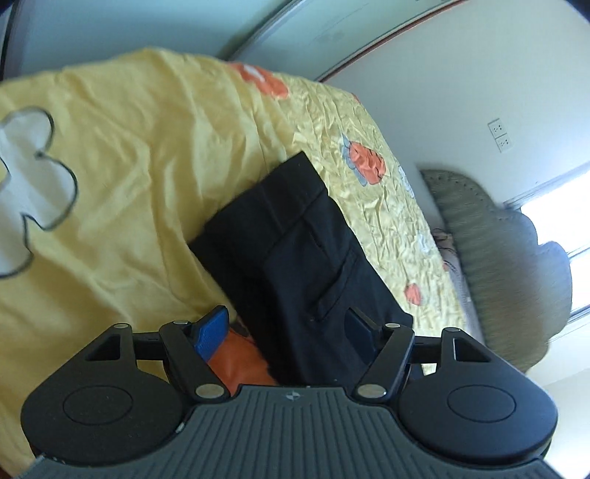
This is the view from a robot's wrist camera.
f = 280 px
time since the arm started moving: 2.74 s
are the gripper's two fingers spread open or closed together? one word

open

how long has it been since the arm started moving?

2.74 s

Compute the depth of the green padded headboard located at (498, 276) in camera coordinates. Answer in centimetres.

137.0

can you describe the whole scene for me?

a dark gripper with two fingers is at the bottom of the view, over a bed with a shiny yellow floral cover. a piece of black clothing is lying on the cover in front of it. further back there's a curvy grey-green padded headboard, a bright window and a pale wall with an outlet.

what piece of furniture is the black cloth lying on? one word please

bed

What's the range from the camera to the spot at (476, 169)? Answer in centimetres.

123.9

